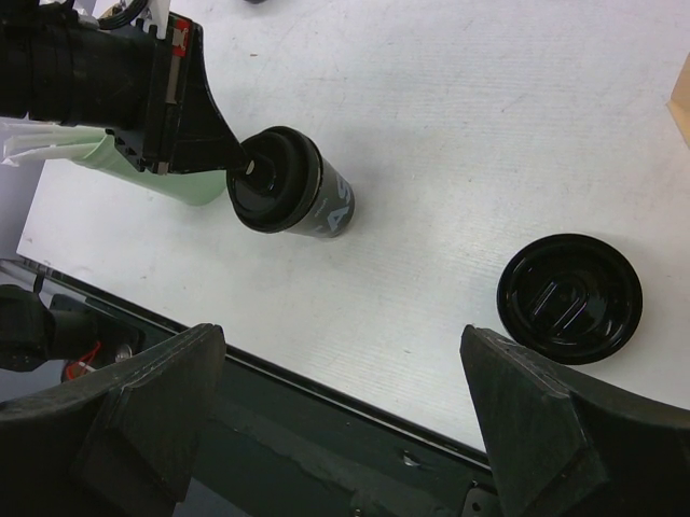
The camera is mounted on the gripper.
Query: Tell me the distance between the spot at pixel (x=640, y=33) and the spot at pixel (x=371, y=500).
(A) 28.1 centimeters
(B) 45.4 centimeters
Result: (B)
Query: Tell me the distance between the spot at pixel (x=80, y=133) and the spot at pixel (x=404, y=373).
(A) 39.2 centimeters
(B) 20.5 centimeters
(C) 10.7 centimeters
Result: (A)
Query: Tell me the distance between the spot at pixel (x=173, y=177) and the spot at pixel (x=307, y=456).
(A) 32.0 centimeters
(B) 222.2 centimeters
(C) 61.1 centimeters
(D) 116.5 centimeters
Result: (A)
